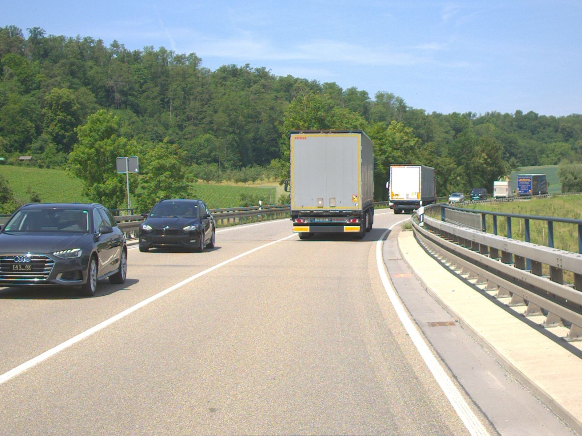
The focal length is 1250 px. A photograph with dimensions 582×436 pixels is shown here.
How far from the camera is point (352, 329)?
14928 mm

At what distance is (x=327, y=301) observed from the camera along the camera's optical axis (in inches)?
744

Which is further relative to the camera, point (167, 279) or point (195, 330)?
point (167, 279)

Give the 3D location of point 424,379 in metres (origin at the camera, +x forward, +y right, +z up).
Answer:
(10.74, 1.15, -1.39)

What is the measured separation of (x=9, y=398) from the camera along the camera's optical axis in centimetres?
959

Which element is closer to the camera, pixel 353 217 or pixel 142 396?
pixel 142 396

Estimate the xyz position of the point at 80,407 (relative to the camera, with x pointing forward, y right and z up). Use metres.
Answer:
(9.23, -1.56, -1.39)

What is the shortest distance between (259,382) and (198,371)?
2.52ft

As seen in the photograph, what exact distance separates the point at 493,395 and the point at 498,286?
29.6 ft

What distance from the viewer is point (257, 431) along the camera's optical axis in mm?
8322

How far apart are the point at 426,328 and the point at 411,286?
7.03 m

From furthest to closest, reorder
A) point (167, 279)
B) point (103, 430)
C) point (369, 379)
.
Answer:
point (167, 279), point (369, 379), point (103, 430)

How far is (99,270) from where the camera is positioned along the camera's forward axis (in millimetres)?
19675

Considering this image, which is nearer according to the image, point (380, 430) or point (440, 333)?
point (380, 430)

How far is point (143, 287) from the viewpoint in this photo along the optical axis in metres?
21.3

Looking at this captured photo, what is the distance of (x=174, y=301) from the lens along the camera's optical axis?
18794 millimetres

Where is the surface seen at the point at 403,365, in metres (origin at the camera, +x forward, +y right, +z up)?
(11.63, 1.05, -1.37)

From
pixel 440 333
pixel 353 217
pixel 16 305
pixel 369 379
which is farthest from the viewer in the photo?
pixel 353 217

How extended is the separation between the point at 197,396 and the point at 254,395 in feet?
1.49

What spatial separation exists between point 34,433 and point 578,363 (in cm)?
499

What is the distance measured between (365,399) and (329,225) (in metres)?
33.8

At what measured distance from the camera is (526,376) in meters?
10.6

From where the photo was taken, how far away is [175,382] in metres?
10.4
